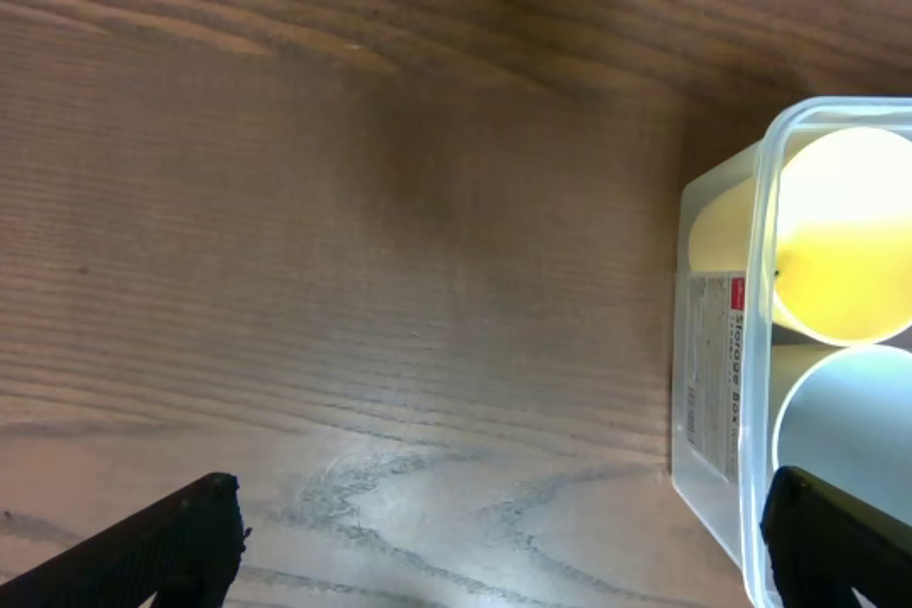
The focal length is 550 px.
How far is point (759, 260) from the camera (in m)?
0.183
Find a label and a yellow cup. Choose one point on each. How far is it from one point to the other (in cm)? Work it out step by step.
Label: at (715, 289), depth ~ 22.4 cm
Yellow cup: at (865, 201), depth ~ 22.1 cm
Difference in the image plane ~ 7.1 cm
Depth difference = 22.4 - 22.1 = 0.3 cm
Total distance = sqrt(difference in the image plane**2 + depth difference**2) = sqrt(7.1**2 + 0.3**2) = 7.1 cm
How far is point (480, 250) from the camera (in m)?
0.272
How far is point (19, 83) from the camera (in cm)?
24.9
